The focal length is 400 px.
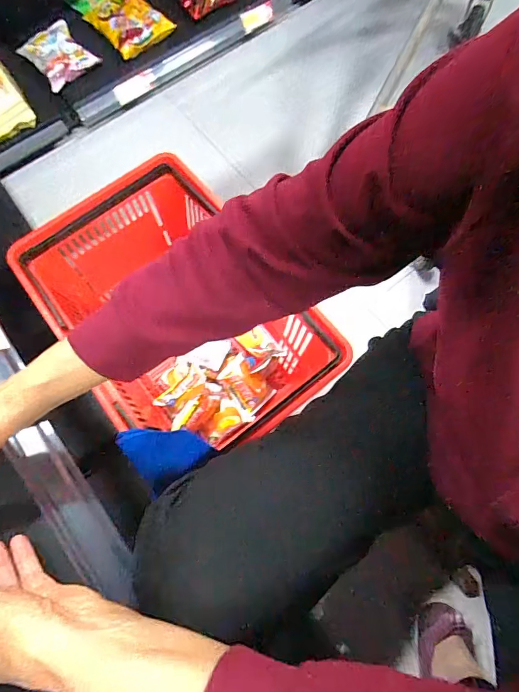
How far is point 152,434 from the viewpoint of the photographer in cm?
54.3

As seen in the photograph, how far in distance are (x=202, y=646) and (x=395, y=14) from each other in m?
1.407

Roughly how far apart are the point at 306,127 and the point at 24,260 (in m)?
0.833

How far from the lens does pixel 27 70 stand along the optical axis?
882mm

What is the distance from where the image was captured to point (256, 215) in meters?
0.318

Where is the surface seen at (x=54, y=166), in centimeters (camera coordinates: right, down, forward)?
(-53.1, -46.6, 99.8)

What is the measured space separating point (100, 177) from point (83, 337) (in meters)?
0.981

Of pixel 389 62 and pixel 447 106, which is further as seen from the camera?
pixel 389 62

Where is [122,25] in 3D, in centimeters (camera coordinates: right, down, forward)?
(-31.6, -73.5, 89.1)

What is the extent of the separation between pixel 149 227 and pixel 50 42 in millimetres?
538

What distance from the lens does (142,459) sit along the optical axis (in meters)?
0.518

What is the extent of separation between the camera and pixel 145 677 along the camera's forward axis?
224 mm

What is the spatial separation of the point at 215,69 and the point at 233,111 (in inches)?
4.28

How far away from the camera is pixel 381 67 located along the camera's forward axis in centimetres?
107.2

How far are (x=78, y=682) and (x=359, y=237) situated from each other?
1.053 feet

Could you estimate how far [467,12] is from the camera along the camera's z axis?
3.096 feet

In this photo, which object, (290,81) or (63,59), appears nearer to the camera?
(63,59)

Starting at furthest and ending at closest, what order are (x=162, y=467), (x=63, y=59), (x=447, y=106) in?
(x=63, y=59) > (x=162, y=467) > (x=447, y=106)

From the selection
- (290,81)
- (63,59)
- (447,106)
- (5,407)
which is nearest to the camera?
(447,106)

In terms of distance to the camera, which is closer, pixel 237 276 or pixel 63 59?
pixel 237 276

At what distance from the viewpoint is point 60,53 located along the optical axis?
866mm

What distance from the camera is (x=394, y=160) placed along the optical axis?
0.769ft

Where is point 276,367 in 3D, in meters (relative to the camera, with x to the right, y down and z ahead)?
(0.031, 0.042, 0.798)
